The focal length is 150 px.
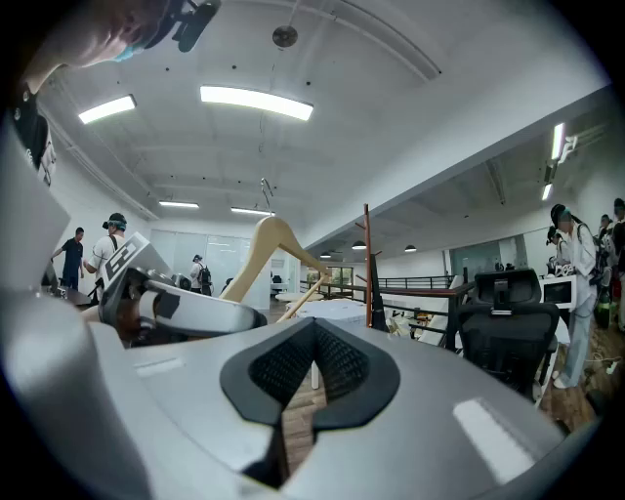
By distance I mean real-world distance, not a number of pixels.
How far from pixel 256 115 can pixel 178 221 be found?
4.48 meters

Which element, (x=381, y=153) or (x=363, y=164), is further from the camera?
(x=363, y=164)

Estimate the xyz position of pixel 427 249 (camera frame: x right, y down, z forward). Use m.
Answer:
(4.814, 0.101, 5.397)

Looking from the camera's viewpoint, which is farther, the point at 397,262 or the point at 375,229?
the point at 397,262

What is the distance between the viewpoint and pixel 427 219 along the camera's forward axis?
4.72 meters

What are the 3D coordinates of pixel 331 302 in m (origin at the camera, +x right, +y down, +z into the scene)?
(0.266, 0.846, 2.175)

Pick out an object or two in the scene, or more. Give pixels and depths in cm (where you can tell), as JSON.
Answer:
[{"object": "pale wooden clothes hanger", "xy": [261, 244]}, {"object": "slim brown coat rack pole", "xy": [368, 264], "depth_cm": 98.9}]

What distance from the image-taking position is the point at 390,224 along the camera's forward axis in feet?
18.12

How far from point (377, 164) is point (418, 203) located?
9.471ft

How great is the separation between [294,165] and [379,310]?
3500mm

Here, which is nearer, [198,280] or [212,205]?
[198,280]

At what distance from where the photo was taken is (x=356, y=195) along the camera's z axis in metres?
2.57

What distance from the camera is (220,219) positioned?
15.194 feet

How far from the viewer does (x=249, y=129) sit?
224.3 cm

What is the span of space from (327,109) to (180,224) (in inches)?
216.91

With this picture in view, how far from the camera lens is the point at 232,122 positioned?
2037 mm

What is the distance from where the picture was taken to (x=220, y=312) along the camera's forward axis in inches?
3.43

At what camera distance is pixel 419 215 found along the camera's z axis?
4602 millimetres
